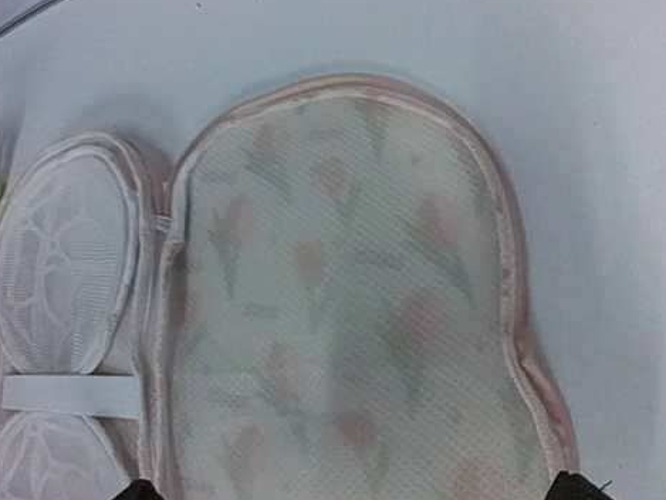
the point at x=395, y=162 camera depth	23.1 centimeters
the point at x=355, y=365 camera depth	21.0 centimeters
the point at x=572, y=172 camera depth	19.9 centimeters
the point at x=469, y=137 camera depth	22.1 centimeters
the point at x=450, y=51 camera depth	23.9 centimeters
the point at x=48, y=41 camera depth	40.6 centimeters
